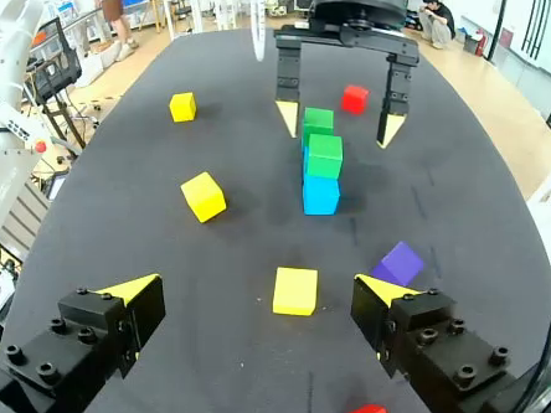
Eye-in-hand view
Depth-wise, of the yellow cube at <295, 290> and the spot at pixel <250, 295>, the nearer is the yellow cube at <295, 290>.
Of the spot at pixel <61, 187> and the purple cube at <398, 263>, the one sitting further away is the spot at pixel <61, 187>.
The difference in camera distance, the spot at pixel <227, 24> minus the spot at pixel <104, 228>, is 2.092 metres.
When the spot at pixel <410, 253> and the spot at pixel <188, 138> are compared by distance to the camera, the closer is the spot at pixel <410, 253>.
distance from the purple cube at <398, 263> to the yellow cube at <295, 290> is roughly 0.086 metres
